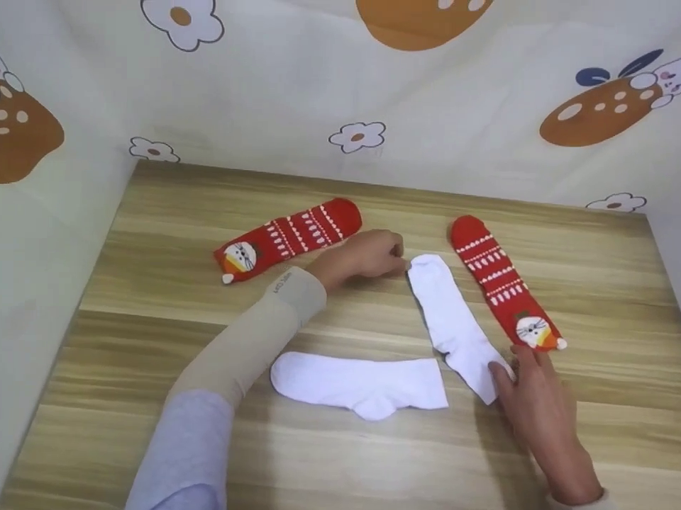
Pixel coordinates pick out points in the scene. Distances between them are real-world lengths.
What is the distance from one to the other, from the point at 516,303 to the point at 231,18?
590 millimetres

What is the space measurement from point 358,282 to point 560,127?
0.37 metres

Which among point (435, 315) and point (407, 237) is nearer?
point (435, 315)

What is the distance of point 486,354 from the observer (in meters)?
0.59

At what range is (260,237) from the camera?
0.64m

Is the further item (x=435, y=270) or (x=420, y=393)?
(x=435, y=270)

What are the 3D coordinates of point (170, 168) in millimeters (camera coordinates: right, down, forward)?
(-327, -165, 688)

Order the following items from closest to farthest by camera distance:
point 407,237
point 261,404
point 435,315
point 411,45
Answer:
point 411,45 < point 261,404 < point 435,315 < point 407,237

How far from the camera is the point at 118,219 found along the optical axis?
629mm

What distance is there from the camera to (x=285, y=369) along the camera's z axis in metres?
0.54

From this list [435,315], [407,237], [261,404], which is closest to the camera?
[261,404]

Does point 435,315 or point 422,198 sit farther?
point 422,198

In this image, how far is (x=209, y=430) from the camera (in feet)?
1.11

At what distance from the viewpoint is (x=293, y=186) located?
69.6cm

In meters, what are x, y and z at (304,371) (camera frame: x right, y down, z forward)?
(-0.054, 0.171, 0.545)

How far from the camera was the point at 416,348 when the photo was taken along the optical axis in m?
0.59

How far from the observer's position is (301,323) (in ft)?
1.55

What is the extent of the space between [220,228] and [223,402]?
35.4 centimetres

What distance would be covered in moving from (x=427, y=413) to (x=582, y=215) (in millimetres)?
496

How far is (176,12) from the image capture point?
386 millimetres

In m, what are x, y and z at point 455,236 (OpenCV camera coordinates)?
(0.208, -0.033, 0.688)

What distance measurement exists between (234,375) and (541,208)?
2.120 ft

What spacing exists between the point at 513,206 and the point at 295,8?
0.54 m
